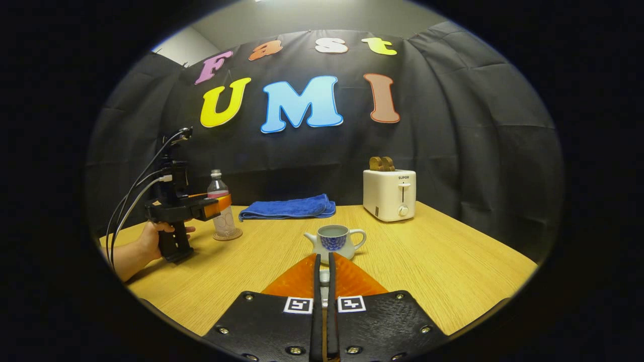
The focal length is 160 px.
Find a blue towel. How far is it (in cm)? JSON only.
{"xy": [314, 206], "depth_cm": 56.7}
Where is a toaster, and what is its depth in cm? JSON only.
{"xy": [388, 185], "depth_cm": 42.3}
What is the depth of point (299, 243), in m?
0.360
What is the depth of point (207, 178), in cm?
66.7
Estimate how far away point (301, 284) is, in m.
0.087
